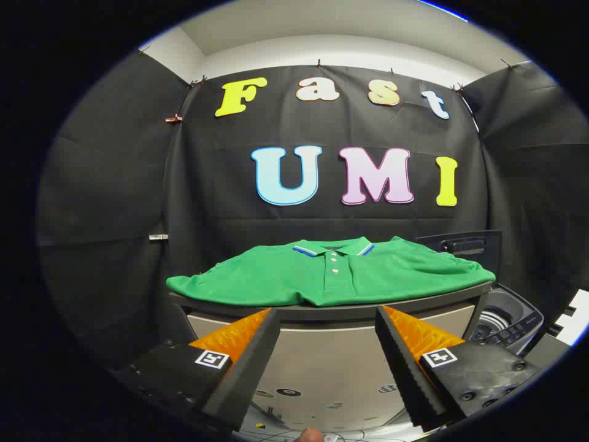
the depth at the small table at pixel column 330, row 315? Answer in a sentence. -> I'd estimate 155 millimeters.
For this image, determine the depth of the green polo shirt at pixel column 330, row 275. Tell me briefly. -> Looks like 211 millimeters.
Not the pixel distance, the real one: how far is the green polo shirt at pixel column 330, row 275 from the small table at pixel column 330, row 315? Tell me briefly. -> About 62 millimeters apart.
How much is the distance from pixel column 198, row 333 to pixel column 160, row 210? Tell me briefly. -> 956 millimeters or so.
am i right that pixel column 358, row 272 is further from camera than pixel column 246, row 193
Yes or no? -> no
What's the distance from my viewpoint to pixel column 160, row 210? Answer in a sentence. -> That's 898 millimeters.
